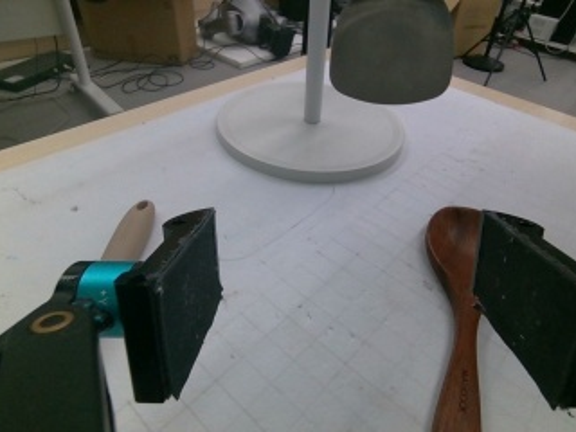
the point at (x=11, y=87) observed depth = 69.9 in
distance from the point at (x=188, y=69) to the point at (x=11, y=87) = 31.6 in
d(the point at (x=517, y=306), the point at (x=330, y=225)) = 9.6 in
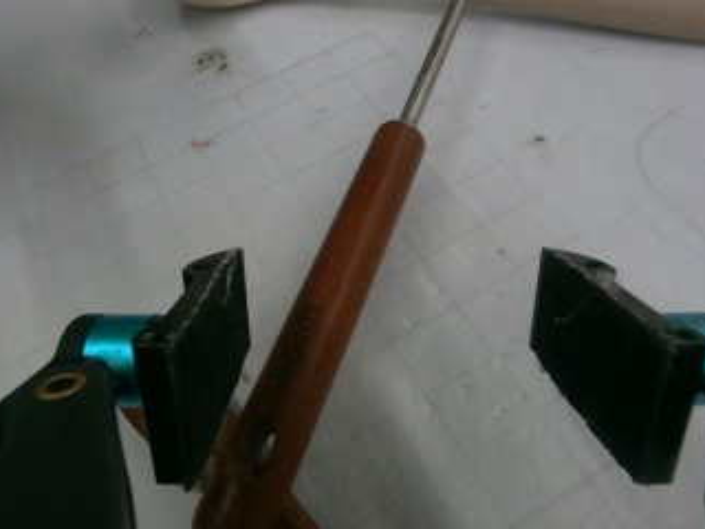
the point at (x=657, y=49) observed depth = 7.8 in
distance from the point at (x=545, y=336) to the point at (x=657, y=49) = 6.6 in
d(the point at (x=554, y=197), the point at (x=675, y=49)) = 3.7 in
